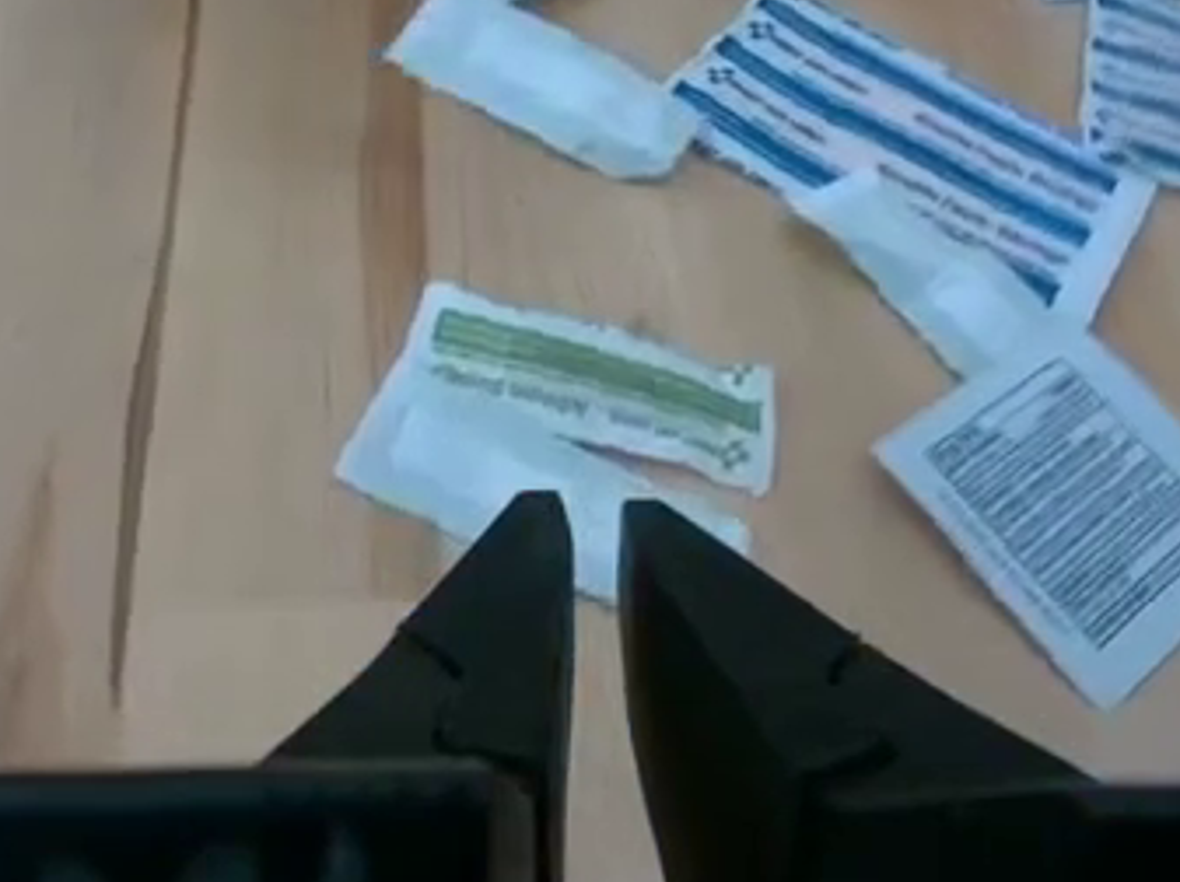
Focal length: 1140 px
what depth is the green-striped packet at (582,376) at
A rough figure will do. 18 cm, roughly.
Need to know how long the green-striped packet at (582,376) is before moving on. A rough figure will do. Somewhere around 6 cm.
